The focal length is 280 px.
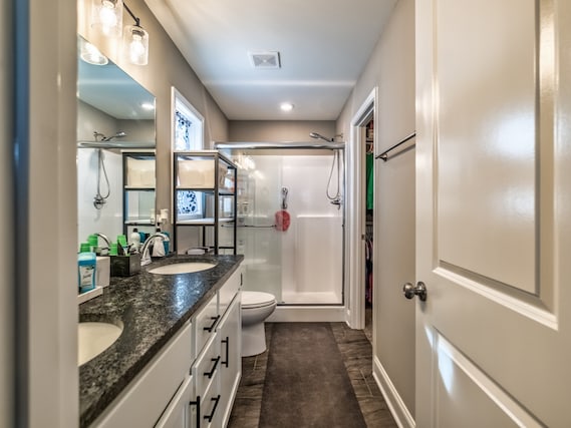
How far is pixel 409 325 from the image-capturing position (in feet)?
4.86

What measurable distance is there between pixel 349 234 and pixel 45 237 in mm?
2746

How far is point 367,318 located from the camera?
316 centimetres

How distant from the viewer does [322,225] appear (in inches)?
147

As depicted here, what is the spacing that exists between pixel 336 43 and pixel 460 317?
1946mm

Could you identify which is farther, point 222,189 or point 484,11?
point 222,189

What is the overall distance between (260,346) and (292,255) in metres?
1.48

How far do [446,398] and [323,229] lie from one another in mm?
2985

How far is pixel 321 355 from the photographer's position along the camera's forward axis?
7.66 ft

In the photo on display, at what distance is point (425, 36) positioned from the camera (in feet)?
3.02

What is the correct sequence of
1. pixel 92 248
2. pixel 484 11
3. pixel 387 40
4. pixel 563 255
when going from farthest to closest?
1. pixel 387 40
2. pixel 92 248
3. pixel 484 11
4. pixel 563 255

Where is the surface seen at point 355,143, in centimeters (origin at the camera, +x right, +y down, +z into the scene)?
(69, -68, 275)

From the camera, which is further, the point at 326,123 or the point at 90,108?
the point at 326,123

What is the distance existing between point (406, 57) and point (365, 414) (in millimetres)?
2028

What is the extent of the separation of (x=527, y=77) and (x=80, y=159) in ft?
4.75

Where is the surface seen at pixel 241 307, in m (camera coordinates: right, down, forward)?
(-0.32, 0.69, 2.11)

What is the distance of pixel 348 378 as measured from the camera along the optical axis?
2.03 m

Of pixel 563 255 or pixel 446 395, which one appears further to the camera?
pixel 446 395

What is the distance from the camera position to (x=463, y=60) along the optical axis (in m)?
0.71

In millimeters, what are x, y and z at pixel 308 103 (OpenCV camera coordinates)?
(256, -1207, 3101)

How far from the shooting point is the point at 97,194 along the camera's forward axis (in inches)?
52.0

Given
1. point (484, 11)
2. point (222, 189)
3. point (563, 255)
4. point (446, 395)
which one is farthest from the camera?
point (222, 189)

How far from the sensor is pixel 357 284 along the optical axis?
279 cm
